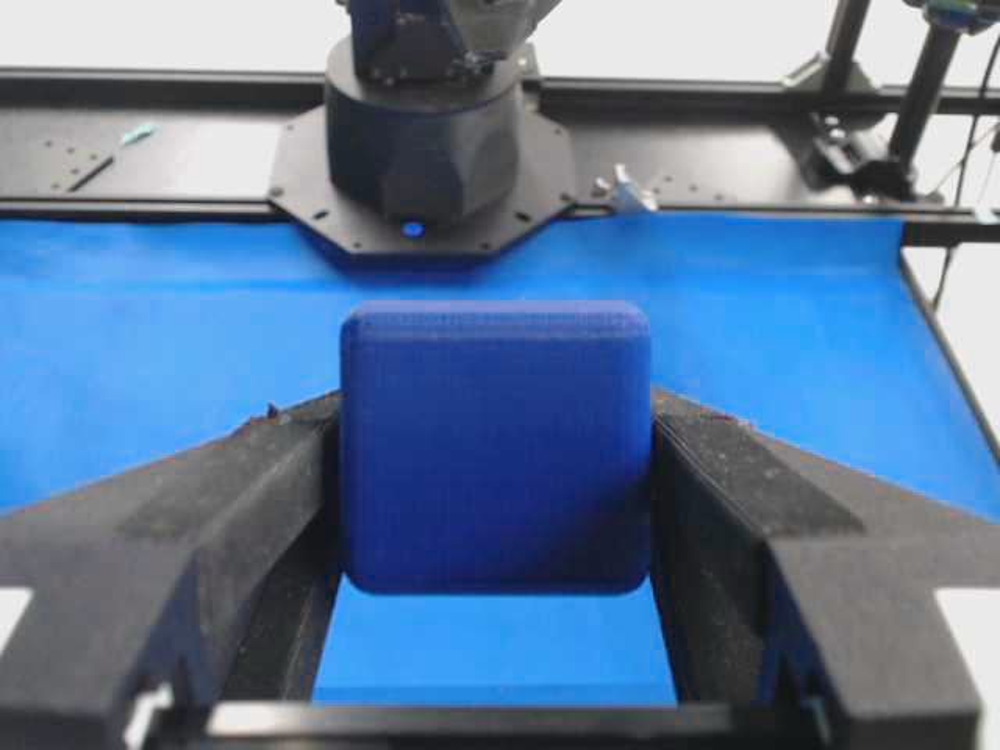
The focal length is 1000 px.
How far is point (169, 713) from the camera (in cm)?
9.1
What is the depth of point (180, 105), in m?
0.754
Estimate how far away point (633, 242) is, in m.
0.635
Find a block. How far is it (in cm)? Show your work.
Location: (496, 446)
Endpoints: (339, 448), (650, 448)
Size in the image = 650 - 339 = 311 px
Actual size: about 4.2 cm
Distance from the camera = focal length * actual size / size in the image = 1000 * 4.2 / 311 = 13.5 cm
